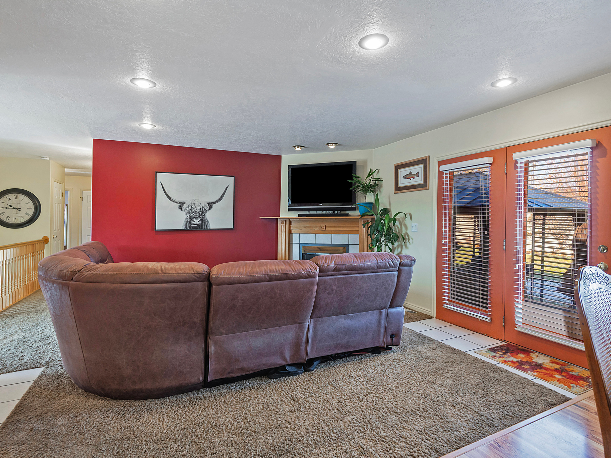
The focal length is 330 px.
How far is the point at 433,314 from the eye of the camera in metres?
4.04

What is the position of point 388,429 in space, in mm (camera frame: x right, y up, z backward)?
(465, -1110, -1804)

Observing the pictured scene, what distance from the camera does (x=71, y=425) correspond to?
1.90 metres

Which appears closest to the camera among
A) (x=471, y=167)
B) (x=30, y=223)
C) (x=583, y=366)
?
(x=583, y=366)

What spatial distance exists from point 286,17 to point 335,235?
377 centimetres

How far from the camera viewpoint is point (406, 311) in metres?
4.27

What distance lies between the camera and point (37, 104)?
3.33 meters

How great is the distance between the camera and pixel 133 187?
16.3 ft

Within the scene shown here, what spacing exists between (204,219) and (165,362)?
344cm

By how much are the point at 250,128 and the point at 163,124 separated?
103 cm

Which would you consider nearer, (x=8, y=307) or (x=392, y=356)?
(x=392, y=356)

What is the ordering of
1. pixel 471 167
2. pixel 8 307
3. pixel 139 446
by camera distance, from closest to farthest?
pixel 139 446, pixel 471 167, pixel 8 307

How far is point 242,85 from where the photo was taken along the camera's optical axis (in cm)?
282

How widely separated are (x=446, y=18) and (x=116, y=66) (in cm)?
229

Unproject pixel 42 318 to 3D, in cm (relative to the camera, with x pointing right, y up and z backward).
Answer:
(-319, -108, -414)

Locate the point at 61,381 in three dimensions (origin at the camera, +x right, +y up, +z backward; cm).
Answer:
(-175, -109, -244)

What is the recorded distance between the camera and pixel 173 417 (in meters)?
1.96

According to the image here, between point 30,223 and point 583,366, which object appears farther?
point 30,223

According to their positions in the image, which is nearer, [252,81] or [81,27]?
[81,27]

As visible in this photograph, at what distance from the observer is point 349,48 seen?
2156 millimetres

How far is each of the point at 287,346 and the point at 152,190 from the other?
372 centimetres

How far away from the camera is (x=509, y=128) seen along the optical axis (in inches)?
123

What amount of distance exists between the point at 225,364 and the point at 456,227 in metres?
2.88
